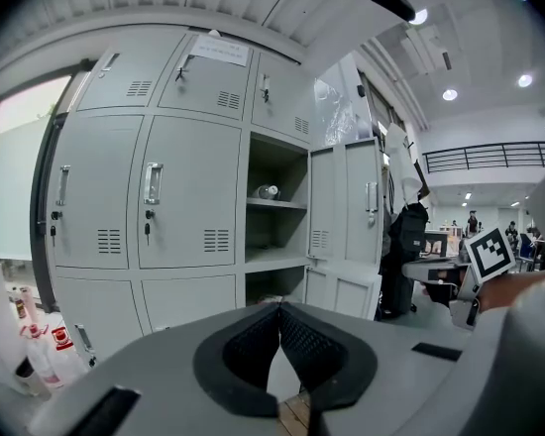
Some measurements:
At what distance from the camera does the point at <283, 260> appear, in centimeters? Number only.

49.7

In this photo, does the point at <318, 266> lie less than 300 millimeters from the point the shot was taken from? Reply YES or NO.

NO

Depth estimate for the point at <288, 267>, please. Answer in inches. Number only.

19.9

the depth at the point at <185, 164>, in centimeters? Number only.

36.5

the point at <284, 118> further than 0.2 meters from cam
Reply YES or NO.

YES

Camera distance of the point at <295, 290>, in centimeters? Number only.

65.5

